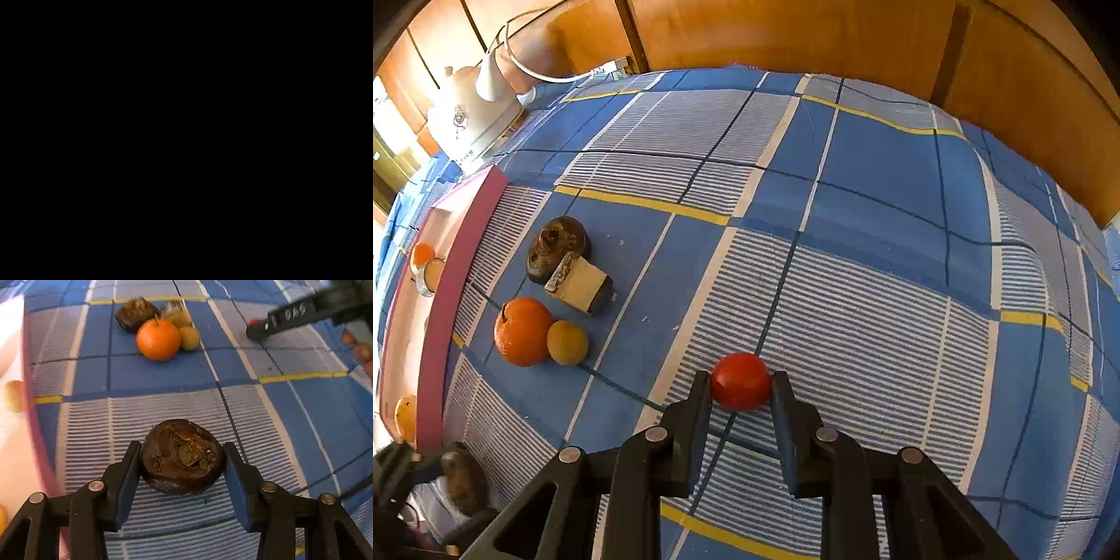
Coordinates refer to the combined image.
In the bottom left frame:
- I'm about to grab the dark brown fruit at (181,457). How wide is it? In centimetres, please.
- It's about 4.3 centimetres across.
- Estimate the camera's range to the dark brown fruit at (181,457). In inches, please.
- I'd say 3.8 inches.
